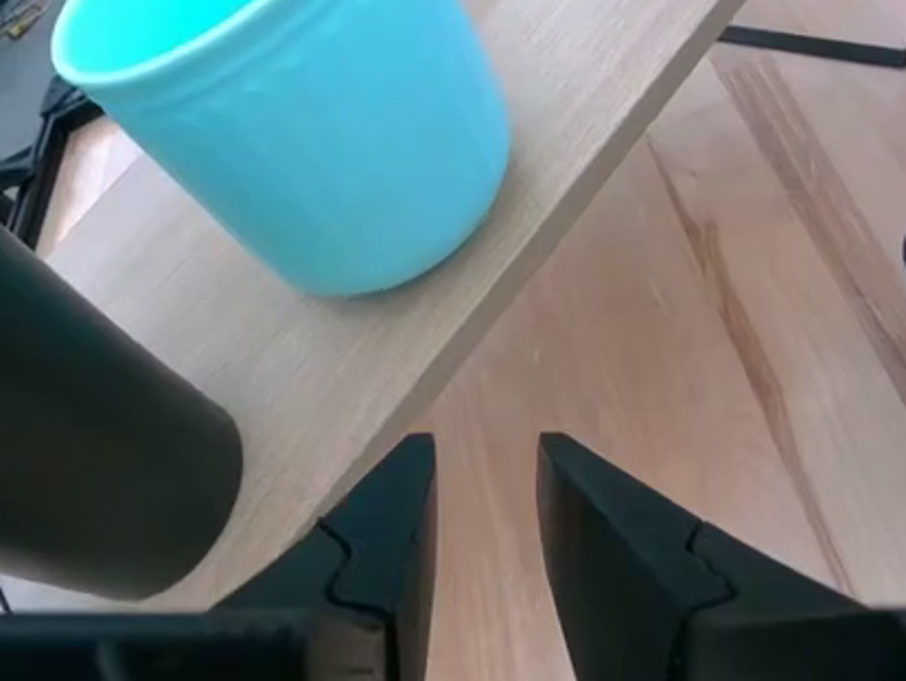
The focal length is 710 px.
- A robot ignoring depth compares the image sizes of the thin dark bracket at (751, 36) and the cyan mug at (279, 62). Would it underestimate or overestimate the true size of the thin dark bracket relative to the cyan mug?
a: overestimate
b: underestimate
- b: underestimate
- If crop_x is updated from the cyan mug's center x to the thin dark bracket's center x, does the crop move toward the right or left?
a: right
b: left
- a: right
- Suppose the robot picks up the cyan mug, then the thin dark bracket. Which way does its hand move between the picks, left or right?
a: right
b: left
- a: right
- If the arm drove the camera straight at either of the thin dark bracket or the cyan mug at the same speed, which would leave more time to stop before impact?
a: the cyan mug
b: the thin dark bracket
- b: the thin dark bracket
